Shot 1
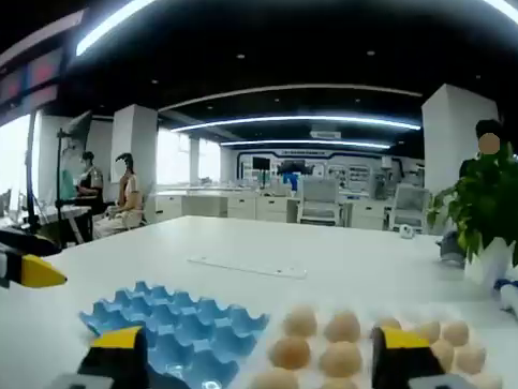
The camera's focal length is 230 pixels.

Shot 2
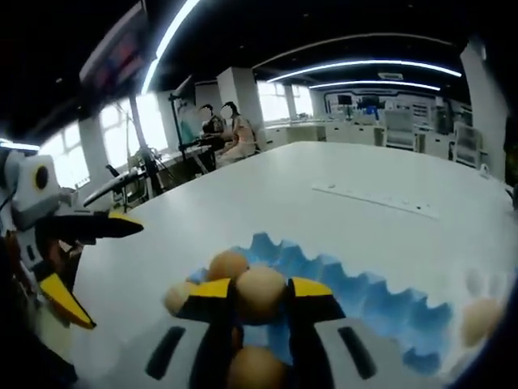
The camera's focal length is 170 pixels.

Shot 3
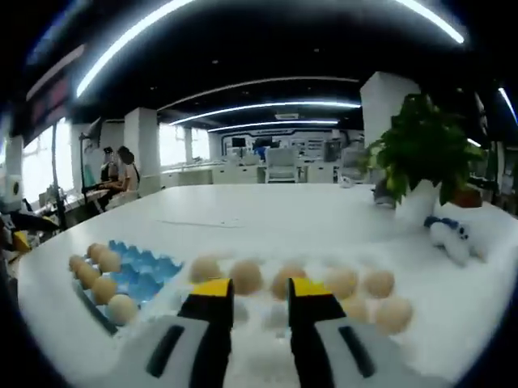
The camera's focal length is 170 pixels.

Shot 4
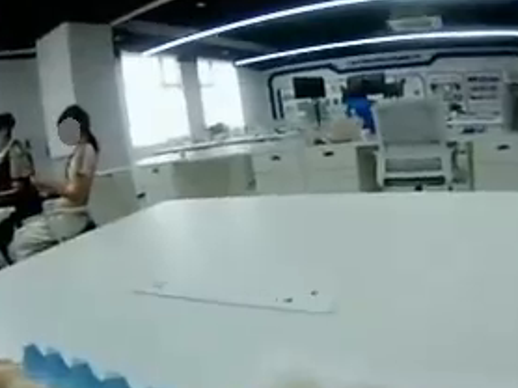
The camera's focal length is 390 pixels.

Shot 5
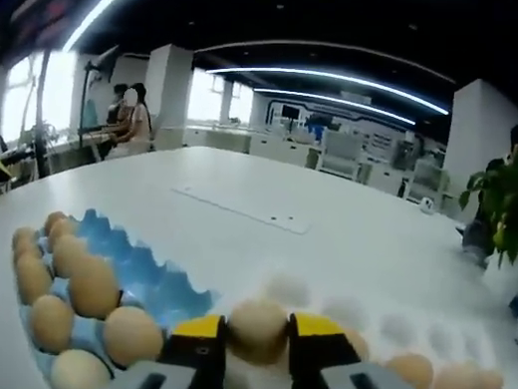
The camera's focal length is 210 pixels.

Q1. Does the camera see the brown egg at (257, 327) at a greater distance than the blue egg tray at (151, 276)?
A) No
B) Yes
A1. A

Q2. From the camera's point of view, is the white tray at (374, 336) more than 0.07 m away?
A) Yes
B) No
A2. A

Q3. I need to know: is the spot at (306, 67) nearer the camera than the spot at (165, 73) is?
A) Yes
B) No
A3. B

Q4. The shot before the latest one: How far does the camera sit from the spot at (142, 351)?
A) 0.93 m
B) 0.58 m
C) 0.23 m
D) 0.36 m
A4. D

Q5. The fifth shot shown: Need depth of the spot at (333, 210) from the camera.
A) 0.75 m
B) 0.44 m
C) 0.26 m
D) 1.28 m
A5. B

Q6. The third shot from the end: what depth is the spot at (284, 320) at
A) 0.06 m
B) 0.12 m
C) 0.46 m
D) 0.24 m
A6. B

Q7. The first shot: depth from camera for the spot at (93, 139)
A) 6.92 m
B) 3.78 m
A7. B

